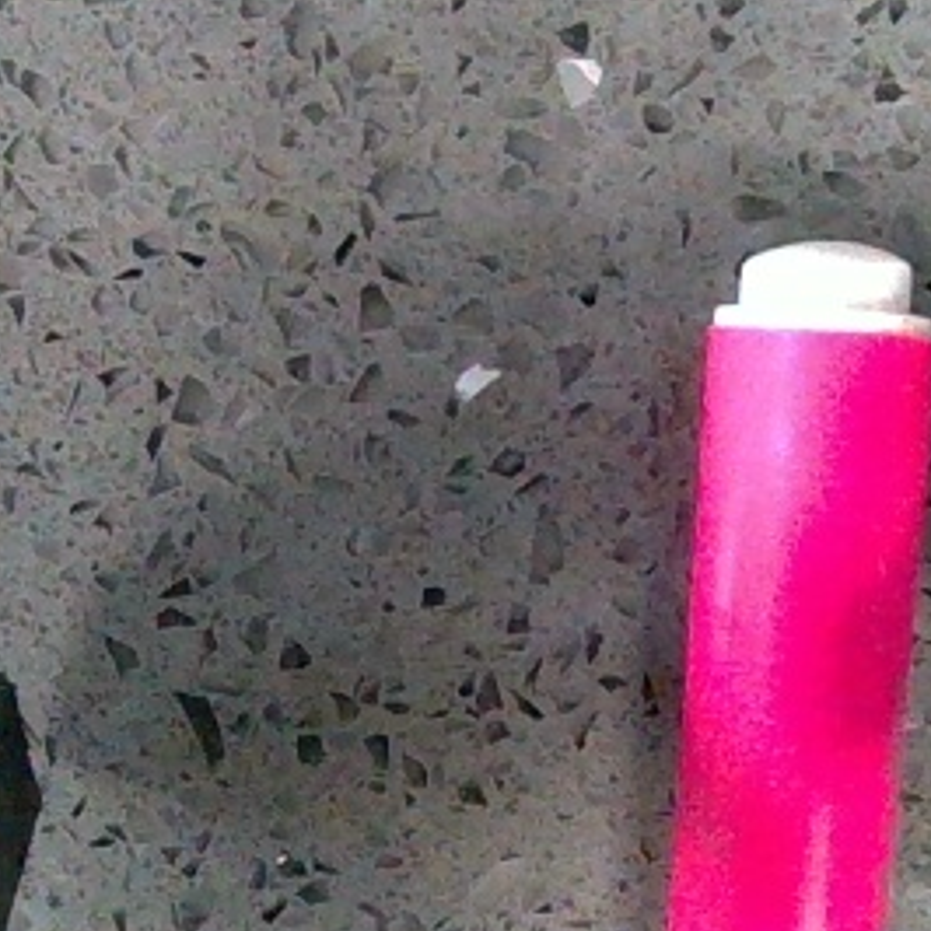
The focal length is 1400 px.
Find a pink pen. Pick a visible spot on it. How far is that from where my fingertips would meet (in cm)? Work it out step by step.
Where the fingertips would meet: at (573, 733), depth ≈ 10.0 cm
Pink pen: at (824, 369), depth ≈ 8.9 cm
Ahead = object depth - fingertip depth = 8.9 - 10.0 = -1.1 cm
Right of the fingertips ≈ 1.5 cm
Down from the fingertips ≈ -2.6 cm
Distance = √(ahead² + right² + down²) = √((-1.1)² + 1.5² + (-2.6)²) = 3.2 cm
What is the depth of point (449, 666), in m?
0.104
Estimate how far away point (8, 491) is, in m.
0.105
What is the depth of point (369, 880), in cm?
10.4
